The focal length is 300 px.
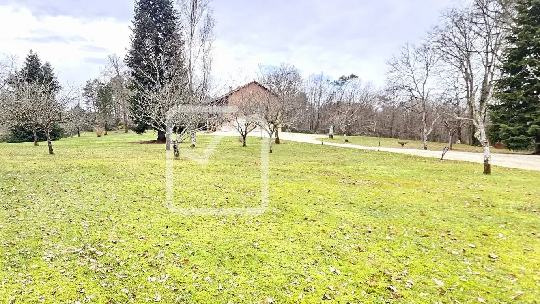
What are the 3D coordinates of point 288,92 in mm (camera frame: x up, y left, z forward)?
(5059, -1239, 25873)

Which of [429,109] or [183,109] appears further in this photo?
[429,109]

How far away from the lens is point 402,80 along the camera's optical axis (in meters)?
30.8

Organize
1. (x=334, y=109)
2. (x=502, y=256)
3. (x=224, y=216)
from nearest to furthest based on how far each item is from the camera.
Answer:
1. (x=502, y=256)
2. (x=224, y=216)
3. (x=334, y=109)

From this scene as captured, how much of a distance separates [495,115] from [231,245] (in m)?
27.2

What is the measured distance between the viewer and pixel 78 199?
736cm

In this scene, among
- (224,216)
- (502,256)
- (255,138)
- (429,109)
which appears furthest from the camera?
(429,109)

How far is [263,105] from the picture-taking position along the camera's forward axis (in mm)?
23142

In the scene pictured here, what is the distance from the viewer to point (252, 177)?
12.2 meters

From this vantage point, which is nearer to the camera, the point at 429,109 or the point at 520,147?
the point at 520,147

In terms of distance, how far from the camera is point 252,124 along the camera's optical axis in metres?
25.2

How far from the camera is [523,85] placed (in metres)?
25.3

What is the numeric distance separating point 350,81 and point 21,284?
5403 cm

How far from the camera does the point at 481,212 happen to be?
8576mm

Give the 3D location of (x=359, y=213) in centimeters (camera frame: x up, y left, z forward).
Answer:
(-159, -216, 808)

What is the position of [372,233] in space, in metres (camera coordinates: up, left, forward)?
(-1.75, -2.09, 6.81)

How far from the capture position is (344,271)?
5.05 m

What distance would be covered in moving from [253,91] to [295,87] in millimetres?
4241

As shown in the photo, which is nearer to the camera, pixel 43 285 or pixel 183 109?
pixel 43 285

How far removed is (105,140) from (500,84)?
35.2 m

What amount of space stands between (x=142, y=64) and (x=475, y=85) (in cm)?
3185

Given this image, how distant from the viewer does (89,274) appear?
405cm

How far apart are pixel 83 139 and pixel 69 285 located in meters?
33.0
